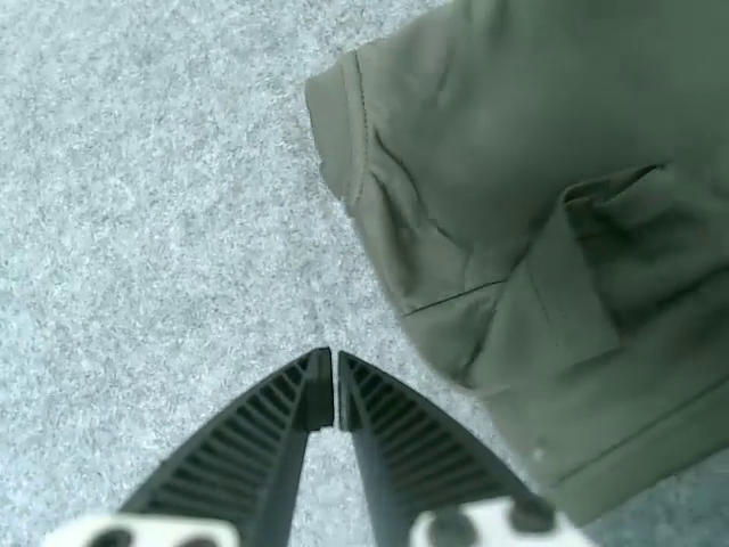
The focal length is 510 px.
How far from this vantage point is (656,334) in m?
0.20

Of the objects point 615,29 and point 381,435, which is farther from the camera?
point 615,29

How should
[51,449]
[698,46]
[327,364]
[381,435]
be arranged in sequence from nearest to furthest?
1. [381,435]
2. [327,364]
3. [698,46]
4. [51,449]

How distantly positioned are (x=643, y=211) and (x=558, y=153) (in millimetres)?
39

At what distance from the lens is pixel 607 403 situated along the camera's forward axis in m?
0.20

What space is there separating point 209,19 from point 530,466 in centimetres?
26.5

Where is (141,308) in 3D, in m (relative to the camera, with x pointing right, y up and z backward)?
(-0.117, -0.018, -0.274)

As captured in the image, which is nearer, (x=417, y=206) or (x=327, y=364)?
(x=327, y=364)

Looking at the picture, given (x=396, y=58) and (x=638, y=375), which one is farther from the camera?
(x=396, y=58)

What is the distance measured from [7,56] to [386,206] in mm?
266

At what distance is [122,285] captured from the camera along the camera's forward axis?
0.915ft

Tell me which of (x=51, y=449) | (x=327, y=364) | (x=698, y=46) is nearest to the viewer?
(x=327, y=364)

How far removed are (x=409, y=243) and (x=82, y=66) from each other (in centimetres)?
22.0

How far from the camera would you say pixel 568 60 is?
8.30 inches

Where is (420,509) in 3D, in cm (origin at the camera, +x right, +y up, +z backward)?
(0.9, -3.7, -8.1)

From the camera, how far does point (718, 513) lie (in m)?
0.19

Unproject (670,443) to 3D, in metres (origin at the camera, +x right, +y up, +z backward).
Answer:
(0.119, -0.065, -0.199)

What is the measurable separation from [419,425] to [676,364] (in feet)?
0.48

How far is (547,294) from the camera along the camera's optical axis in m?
0.21

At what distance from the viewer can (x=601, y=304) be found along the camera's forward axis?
200 mm

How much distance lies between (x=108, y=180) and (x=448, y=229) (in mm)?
191

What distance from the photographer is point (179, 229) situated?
27.0 cm

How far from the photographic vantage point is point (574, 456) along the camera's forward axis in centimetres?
20.7
